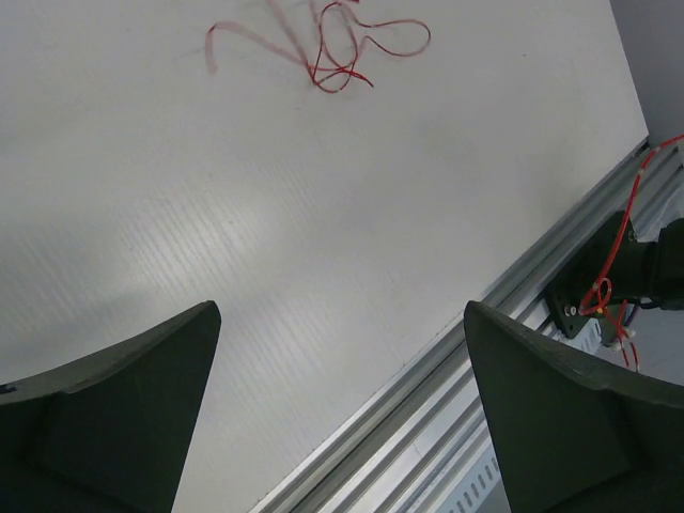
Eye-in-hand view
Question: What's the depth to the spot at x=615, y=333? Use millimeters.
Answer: 530 mm

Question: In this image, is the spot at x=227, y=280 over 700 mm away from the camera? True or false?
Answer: false

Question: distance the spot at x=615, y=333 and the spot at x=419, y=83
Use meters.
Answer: 0.405 m

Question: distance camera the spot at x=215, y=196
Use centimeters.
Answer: 27.9 cm

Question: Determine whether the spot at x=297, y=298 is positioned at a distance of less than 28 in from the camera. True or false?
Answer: true

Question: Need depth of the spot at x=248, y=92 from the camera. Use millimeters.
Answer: 294 mm

